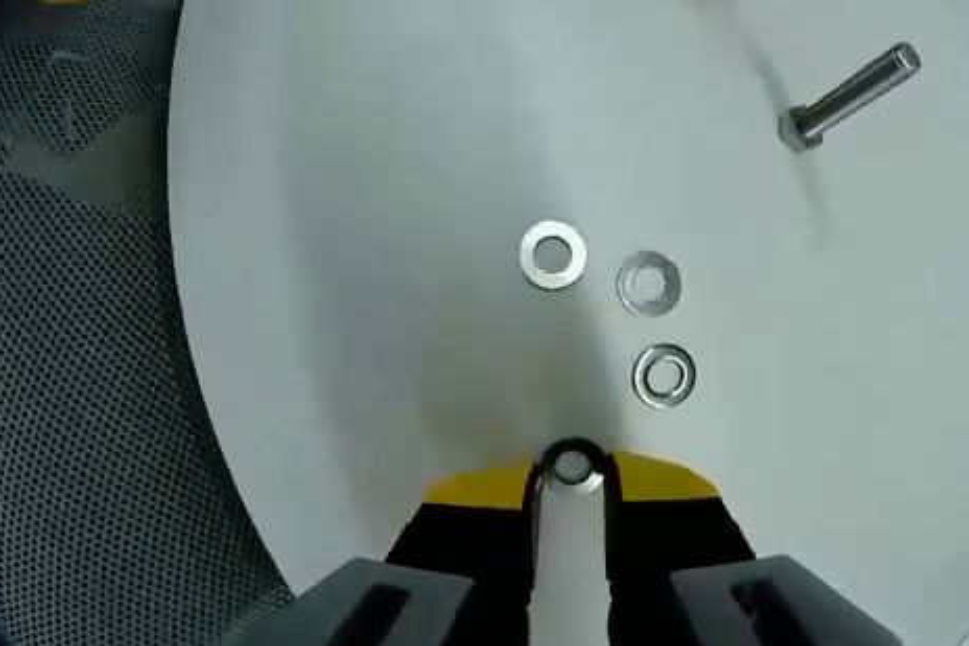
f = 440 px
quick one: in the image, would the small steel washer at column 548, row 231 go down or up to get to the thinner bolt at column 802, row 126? Up
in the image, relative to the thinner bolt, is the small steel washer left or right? Left
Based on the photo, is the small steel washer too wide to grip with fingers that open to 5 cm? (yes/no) No
